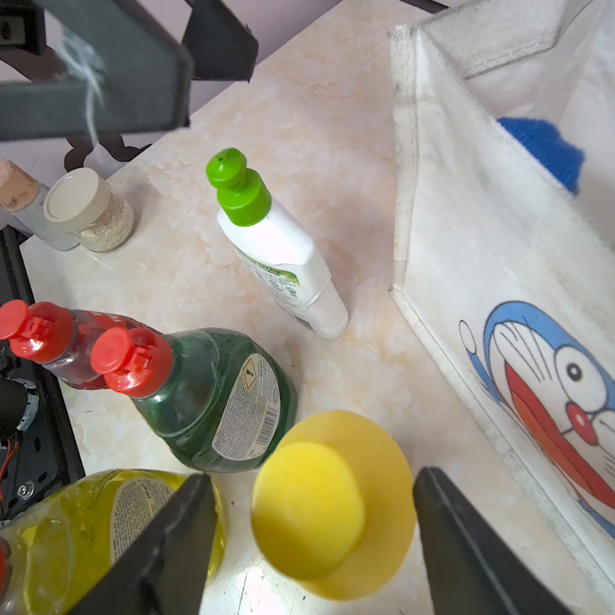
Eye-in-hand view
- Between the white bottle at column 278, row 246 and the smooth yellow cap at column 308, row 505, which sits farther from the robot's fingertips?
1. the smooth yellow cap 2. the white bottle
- 2
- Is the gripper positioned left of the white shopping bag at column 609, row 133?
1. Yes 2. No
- 1
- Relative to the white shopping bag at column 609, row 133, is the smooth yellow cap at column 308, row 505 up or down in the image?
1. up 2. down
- 2
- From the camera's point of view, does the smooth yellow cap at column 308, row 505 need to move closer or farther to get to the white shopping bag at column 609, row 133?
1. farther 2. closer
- 1
